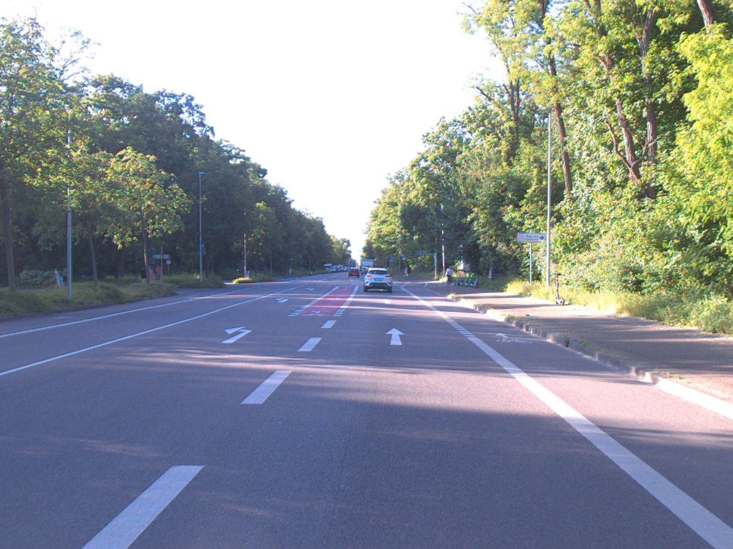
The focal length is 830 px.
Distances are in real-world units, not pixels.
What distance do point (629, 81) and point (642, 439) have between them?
25.3 meters

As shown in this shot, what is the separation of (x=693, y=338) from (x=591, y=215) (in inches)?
741

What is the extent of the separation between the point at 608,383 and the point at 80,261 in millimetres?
59622

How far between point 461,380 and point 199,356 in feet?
16.7

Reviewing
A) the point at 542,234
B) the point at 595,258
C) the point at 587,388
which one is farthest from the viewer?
the point at 542,234

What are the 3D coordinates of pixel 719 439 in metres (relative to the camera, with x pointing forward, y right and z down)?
(7.76, 3.32, 1.48)

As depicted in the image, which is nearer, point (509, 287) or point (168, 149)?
point (509, 287)

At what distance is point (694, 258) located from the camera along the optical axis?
21.5 meters

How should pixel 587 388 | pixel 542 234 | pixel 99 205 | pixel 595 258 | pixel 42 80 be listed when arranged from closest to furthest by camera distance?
1. pixel 587 388
2. pixel 42 80
3. pixel 595 258
4. pixel 99 205
5. pixel 542 234

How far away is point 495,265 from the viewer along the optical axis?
193 ft

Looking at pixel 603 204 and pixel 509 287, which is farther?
pixel 509 287

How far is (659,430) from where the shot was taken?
8079mm

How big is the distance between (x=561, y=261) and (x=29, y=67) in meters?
22.5

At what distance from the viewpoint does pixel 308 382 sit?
11403 millimetres

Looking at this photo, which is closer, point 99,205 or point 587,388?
point 587,388

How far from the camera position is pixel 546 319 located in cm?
2429

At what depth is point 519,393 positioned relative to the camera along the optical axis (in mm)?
10489

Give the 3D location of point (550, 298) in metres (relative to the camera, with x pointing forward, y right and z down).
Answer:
(35.54, 7.90, 0.98)

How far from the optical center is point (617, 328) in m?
20.2

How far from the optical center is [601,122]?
38051mm

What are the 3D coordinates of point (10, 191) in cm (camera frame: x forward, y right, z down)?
(3217, -1353, -303)

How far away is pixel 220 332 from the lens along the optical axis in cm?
1949

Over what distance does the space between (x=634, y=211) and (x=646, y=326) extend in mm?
11734
